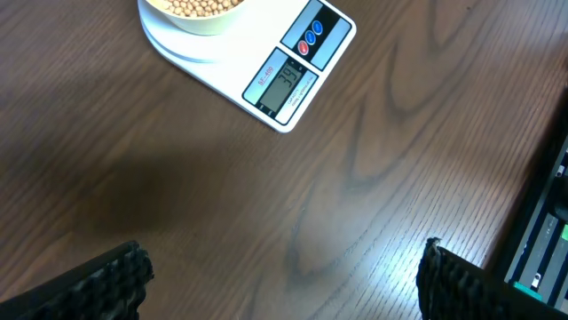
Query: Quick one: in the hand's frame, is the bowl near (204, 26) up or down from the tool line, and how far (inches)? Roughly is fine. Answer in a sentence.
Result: In gripper coordinates, the vertical correction needed to align with the bowl near (204, 26) is 3 in up.
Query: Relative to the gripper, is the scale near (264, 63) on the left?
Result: Yes
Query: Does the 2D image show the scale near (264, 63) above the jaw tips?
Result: Yes.
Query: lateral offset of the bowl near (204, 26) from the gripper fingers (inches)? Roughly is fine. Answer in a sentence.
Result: Centering the tool tip on the bowl near (204, 26) calls for a sideways translation of 3 in left.
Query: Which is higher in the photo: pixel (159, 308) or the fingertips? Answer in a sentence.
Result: In the photo, the fingertips appear higher than pixel (159, 308).
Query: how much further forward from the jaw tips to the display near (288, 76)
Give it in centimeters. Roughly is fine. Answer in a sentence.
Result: The approach depth from the fingertips to the display near (288, 76) is about 24 cm.
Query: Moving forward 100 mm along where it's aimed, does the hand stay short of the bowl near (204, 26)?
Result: Yes
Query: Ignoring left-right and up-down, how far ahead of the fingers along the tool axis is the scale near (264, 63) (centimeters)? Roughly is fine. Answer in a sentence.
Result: For the fingertips to be even with the scale near (264, 63), the arm must advance 24 cm.
